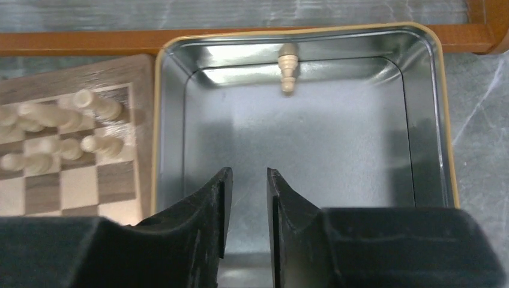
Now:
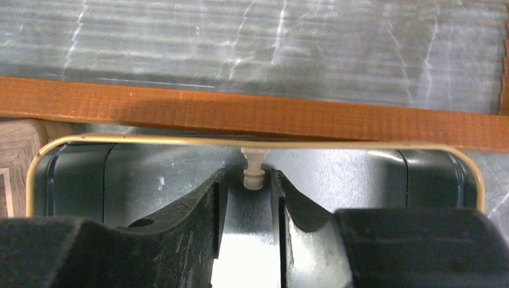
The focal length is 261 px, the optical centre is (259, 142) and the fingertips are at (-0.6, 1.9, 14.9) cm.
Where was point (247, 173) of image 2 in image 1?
[283, 80]
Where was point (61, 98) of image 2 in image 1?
[164, 38]
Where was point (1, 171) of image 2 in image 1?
[127, 85]
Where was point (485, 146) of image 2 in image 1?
[453, 43]
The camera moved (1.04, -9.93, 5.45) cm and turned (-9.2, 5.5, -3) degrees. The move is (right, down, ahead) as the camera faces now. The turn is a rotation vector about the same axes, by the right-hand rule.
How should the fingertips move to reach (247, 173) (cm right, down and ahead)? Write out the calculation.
In image 1: (283, 80)
Lens distortion: small
With the camera's turn undone = (283, 80) rotated by (9.2, -5.5, 3) degrees = (263, 35)
Shift in y = 35 - 173 = -138 px
Pixels from centre = 35 - 142 = -107 px
Depth = (focal length * move down - pixels from centre * move ahead) / shift = (261 * (-9.93) - (-107) * 5.45) / (-138) = (-2591.73 - (-583.15)) / (-138) = -2008.58 / (-138) = 14.6 cm
Right of the camera = (x - centre x) * depth / focal length = (247 - 259) * 14.6 / 261 = -0.7 cm
Down from the camera = (y - centre y) * depth / focal length = (173 - 142) * 14.6 / 261 = 1.7 cm
Offset = (right, down, depth) - fingertips = (-0.7, 1.7, 14.6) - (-0.6, 1.9, 14.9) = (-0.1, -0.2, -0.3) cm
Between the fingers? yes
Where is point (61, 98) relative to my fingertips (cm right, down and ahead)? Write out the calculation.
In image 1: (164, 38)
Lens distortion: small
With the camera's turn undone = (164, 38) rotated by (9.2, -5.5, 3) degrees = (132, -27)
Shift in y = -27 - 98 = -125 px
Pixels from centre = -27 - 142 = -169 px
Depth = (focal length * move down - pixels from centre * move ahead) / shift = (261 * (-9.93) - (-169) * 5.45) / (-125) = (-2591.73 - (-921.05)) / (-125) = -1670.68 / (-125) = 13.4 cm
Right of the camera = (x - centre x) * depth / focal length = (61 - 259) * 13.4 / 261 = -10.2 cm
Down from the camera = (y - centre y) * depth / focal length = (98 - 142) * 13.4 / 261 = -2.3 cm
Offset = (right, down, depth) - fingertips = (-10.2, -2.3, 13.4) - (-0.6, 1.9, 14.9) = (-9.6, -4.2, -1.5) cm
Between the fingers? no
